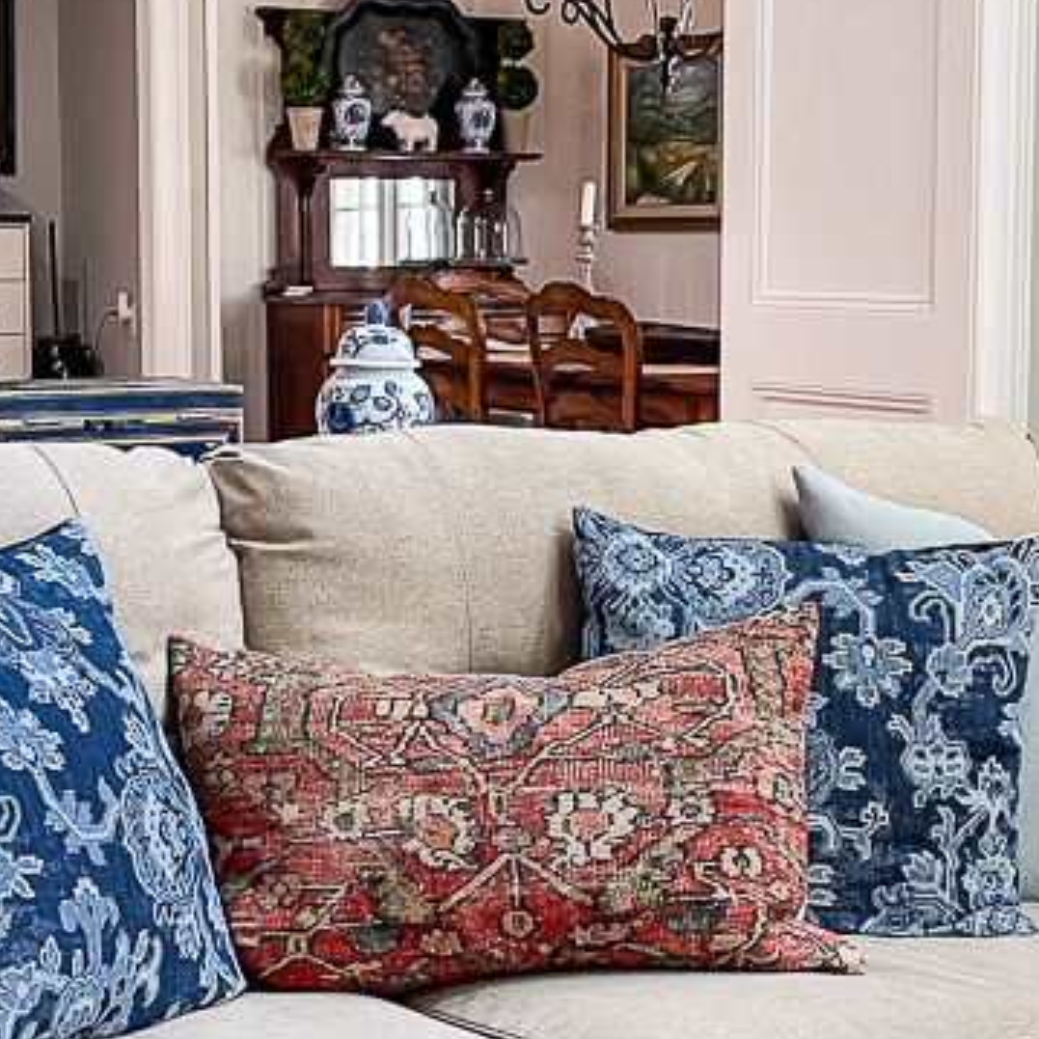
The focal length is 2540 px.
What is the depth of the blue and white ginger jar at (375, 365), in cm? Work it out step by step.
Opposite edges: (376, 296), (376, 434)
Physical size: about 16.6 cm
Size in the image = 434 - 296 = 138 px
Distance from the camera = focal length * physical size / size in the image = 2540 * 16.6 / 138 = 305.5 cm
